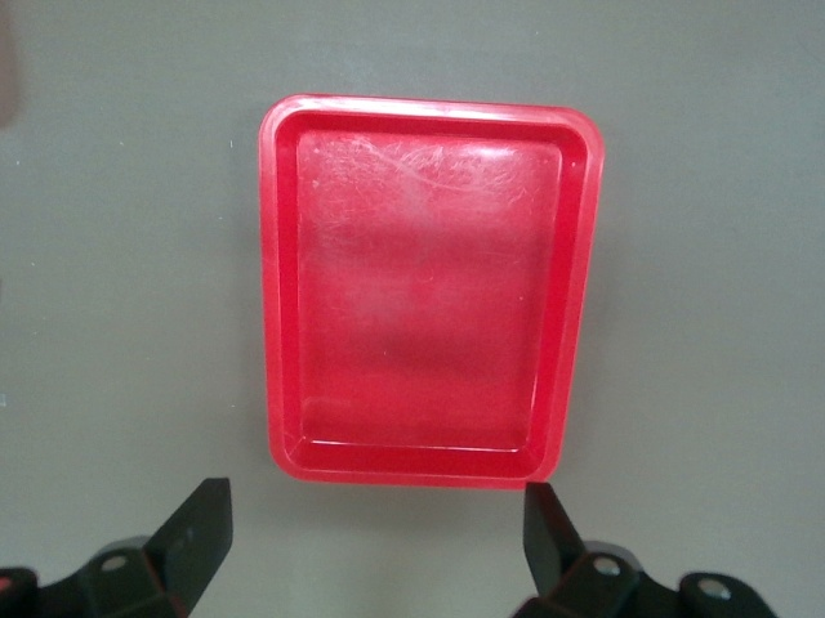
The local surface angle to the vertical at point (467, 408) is 90 degrees.
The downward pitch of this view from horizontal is 74 degrees.
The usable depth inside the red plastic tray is 29 millimetres.
